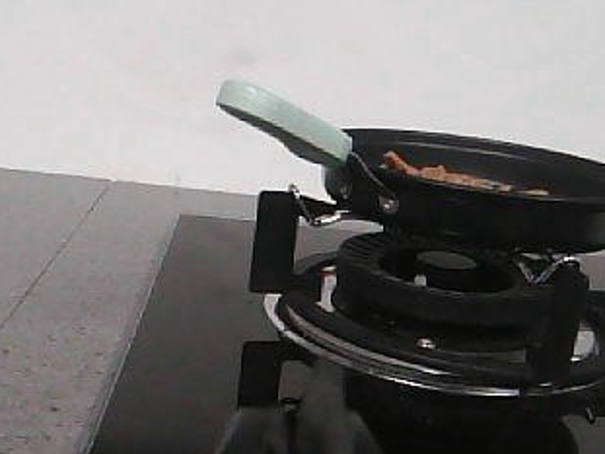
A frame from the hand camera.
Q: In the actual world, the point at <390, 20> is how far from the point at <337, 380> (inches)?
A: about 15 in
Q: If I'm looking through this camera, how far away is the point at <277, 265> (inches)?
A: about 18 in
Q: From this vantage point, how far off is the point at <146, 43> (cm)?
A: about 71 cm
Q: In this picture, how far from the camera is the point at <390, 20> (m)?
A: about 0.71 m
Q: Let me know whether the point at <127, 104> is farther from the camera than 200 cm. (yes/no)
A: no
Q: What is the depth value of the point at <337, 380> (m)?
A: about 0.40 m
